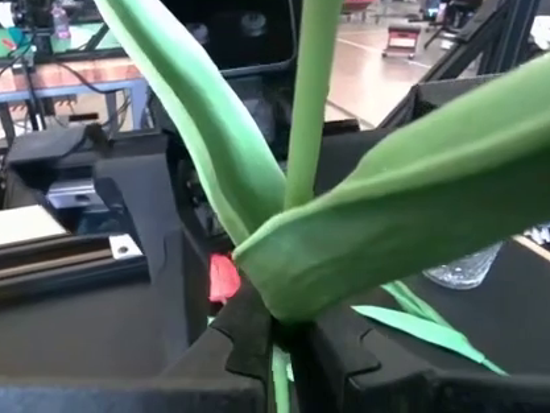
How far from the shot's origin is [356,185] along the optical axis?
2.68 inches

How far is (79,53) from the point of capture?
1.330 m

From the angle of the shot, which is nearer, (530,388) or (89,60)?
(530,388)

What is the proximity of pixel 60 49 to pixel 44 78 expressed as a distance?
17.0 centimetres

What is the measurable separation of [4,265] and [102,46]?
47.25 inches

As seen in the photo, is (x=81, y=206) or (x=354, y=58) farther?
(x=354, y=58)

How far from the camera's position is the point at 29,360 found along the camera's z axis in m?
0.320

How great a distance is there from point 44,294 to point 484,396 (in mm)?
427

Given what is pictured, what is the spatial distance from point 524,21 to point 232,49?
442mm

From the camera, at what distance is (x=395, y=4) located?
5383 mm

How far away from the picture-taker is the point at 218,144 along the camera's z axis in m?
0.088

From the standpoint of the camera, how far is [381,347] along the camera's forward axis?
68 millimetres

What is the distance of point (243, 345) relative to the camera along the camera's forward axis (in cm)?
6.7

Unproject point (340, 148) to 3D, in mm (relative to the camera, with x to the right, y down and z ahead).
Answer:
(19, -17, 130)

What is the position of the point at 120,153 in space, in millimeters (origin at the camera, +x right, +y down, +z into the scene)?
(-53, -18, 144)

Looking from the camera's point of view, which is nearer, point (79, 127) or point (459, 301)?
point (79, 127)

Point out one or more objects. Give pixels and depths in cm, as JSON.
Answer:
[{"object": "leaves", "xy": [294, 271], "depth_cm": 7.8}]

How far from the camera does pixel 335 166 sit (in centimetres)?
13.0
